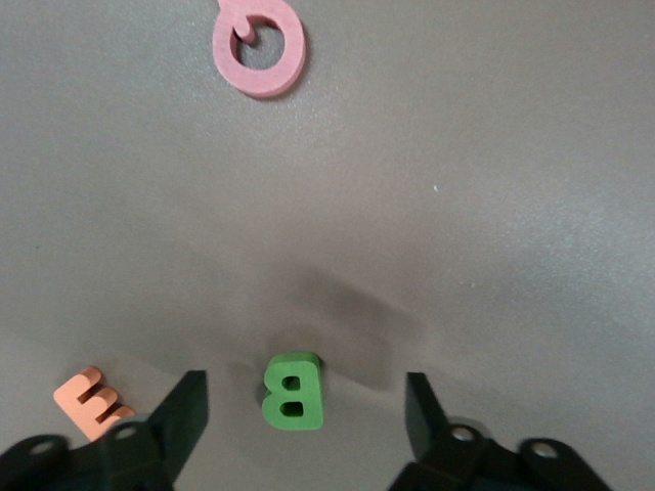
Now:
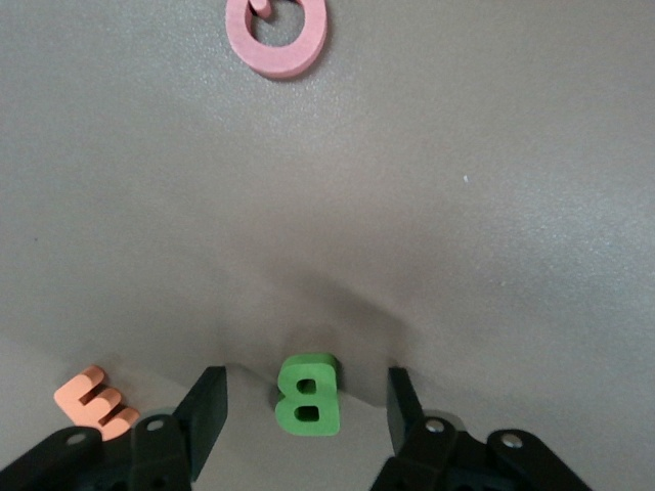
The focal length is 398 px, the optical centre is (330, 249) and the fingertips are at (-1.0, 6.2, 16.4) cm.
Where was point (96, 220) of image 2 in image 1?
[94, 229]
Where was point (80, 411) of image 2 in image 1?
[78, 410]
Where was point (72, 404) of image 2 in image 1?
[70, 403]
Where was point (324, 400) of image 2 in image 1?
[308, 397]
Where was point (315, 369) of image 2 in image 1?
[299, 367]
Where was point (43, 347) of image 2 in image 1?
[43, 349]
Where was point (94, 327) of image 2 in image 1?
[92, 330]
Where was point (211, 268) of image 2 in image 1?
[201, 273]
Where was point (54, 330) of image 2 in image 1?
[54, 333]
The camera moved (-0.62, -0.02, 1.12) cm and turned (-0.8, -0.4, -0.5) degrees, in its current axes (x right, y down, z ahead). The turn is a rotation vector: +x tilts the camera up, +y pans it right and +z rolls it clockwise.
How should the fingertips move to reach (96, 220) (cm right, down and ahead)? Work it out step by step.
In image 1: (94, 229)
Lens distortion: small
With the camera's turn undone = (94, 229) rotated by (0.8, 0.4, 0.5) degrees = (98, 221)
Disparity in x = 98 - 96 = 2 px, too small to triangulate
Estimated depth ~ 15.1 cm
Right of the camera = (x - centre x) * depth / focal length = (96 - 330) * 15.1 / 398 = -8.9 cm
Down from the camera = (y - centre y) * depth / focal length = (220 - 249) * 15.1 / 398 = -1.1 cm
From the fingertips = (right, down, depth) - fingertips = (-8.9, -1.1, 15.1) - (-1.0, 6.2, 16.4) = (-7.9, -7.3, -1.3) cm
Is that point where the fingertips would close? no
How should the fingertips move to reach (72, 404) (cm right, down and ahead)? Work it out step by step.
In image 1: (70, 403)
Lens distortion: small
With the camera's turn undone = (70, 403) rotated by (0.8, 0.4, 0.5) degrees = (74, 394)
Disparity in y = 394 - 404 = -10 px
Pixels from centre = 394 - 249 = 145 px
Depth = (focal length * move down - pixels from centre * move ahead) / disparity = (398 * (-0.02) - 145 * 1.12) / (-10) = (-7.96 - 162.4) / (-10) = -170.36 / (-10) = 17.0 cm
Right of the camera ~ -11.2 cm
Down from the camera ~ 6.7 cm
From the fingertips = (right, down, depth) - fingertips = (-11.2, 6.7, 17.0) - (-1.0, 6.2, 16.4) = (-10.2, 0.5, 0.6) cm
Is that point where the fingertips would close? no
